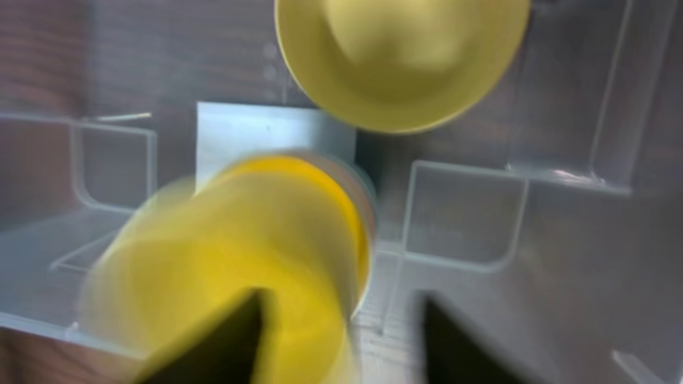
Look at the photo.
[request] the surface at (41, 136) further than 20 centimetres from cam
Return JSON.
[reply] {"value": true}
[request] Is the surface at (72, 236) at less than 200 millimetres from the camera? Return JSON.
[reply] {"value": false}
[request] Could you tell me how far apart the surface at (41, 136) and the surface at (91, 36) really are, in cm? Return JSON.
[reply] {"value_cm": 10.0}
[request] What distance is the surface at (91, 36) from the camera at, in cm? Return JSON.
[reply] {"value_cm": 27.0}
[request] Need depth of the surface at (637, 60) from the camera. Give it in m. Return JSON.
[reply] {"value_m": 0.208}
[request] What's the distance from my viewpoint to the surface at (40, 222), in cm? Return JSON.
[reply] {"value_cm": 31.2}
